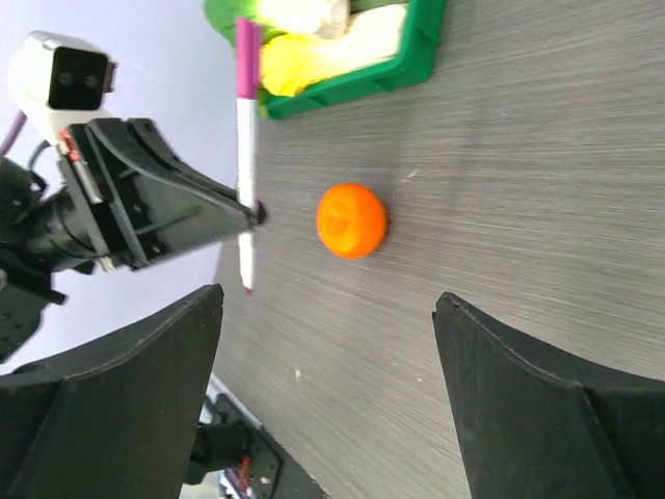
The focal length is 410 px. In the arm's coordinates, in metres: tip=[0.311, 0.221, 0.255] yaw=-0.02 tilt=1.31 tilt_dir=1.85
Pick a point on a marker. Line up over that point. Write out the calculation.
Marker: at (247, 31)
Where the gripper would land: (570, 337)
Offset right in the picture ≈ -0.052 m
Offset up in the picture ≈ 0.153 m
Picture right, in the arm's axes = (cos(yaw), sin(yaw)) = (cos(-0.02), sin(-0.02)) = (1.000, -0.020)
Picture up, in the arm's axes = (-sin(yaw), cos(yaw)) = (0.020, 1.000)
Move = offset right × picture right + offset up × picture up = -0.052 × (1.000, -0.020) + 0.153 × (0.020, 1.000) = (-0.049, 0.154) m
New position = tip + move = (0.311, 0.221) + (-0.049, 0.154) = (0.262, 0.375) m
Length of the move = √((-0.049)² + 0.154²) = 0.162 m
Lined up before moving (within 0.02 m)? 0.162 ≥ 0.02, so no
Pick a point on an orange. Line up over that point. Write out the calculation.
Orange: at (351, 217)
Where the gripper would land: (570, 337)
Offset right in the picture ≈ -0.172 m
Offset up in the picture ≈ 0.130 m
Picture right, in the arm's axes = (cos(yaw), sin(yaw)) = (cos(-0.02), sin(-0.02)) = (1.000, -0.020)
Picture up, in the arm's axes = (-sin(yaw), cos(yaw)) = (0.020, 1.000)
Move = offset right × picture right + offset up × picture up = -0.172 × (1.000, -0.020) + 0.130 × (0.020, 1.000) = (-0.169, 0.133) m
New position = tip + move = (0.311, 0.221) + (-0.169, 0.133) = (0.142, 0.354) m
Length of the move = √((-0.169)² + 0.133²) = 0.215 m
Lined up before moving (within 0.02 m)? 0.215 ≥ 0.02, so no
